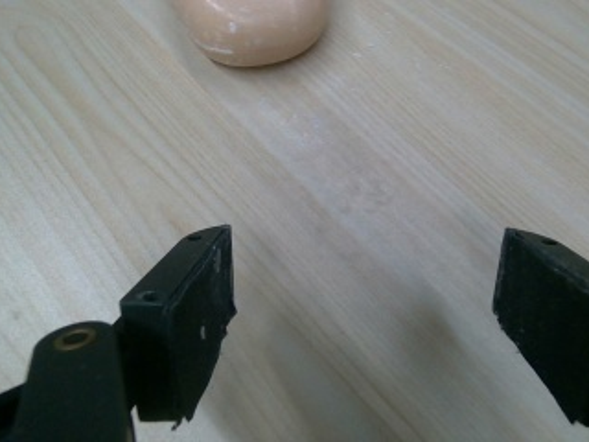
- distance camera point (277, 236)
A rough figure will do.
- ~0.13 m
- Estimate how far from the lens point (278, 197) is. A rough figure will do.
- ~0.13 m
- Could you estimate how far point (370, 155) is from the camera? A rough figure will do.
- ~0.14 m
- Estimate, in the real 3D scene, the distance from point (277, 236) to point (118, 140). A rough figure will do.
- ~0.07 m
- Give the depth of point (429, 63) relative to the camera. A rough figure will do.
- ~0.15 m
- Need depth of point (118, 140) from the camera. A rough figure will do.
- ~0.14 m
- Please give distance of point (278, 197) from point (370, 155). A rough figure will do.
- ~0.04 m
- Guess how far point (328, 260) is from the lens. A rough figure will do.
- ~0.13 m
